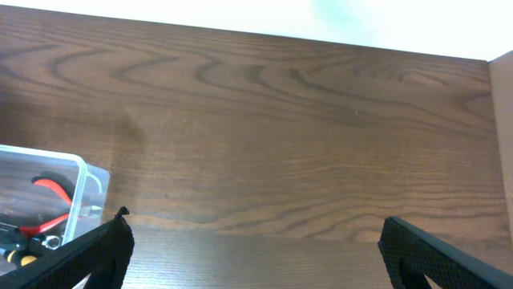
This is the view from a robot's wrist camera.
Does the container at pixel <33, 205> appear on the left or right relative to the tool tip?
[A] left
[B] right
A

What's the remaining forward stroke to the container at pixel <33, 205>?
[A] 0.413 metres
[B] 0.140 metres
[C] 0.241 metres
C

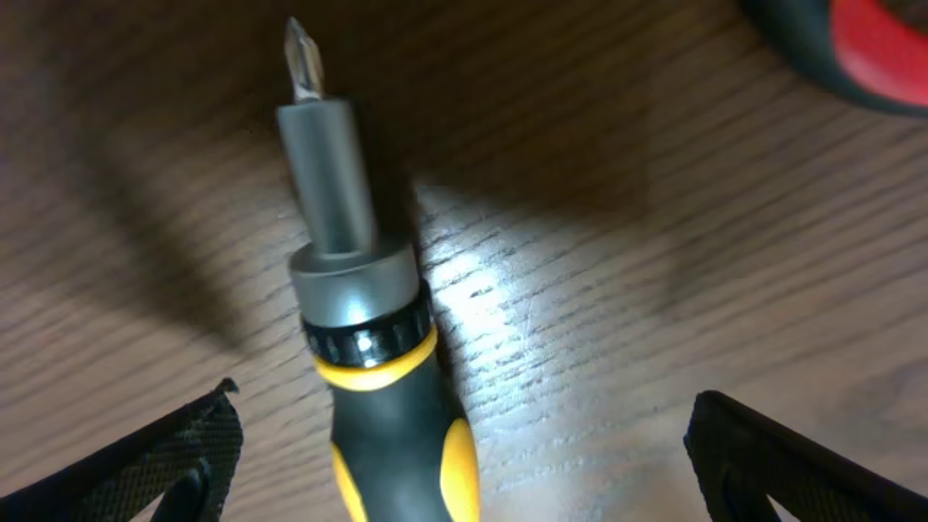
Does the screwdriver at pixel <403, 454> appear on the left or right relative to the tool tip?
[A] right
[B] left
B

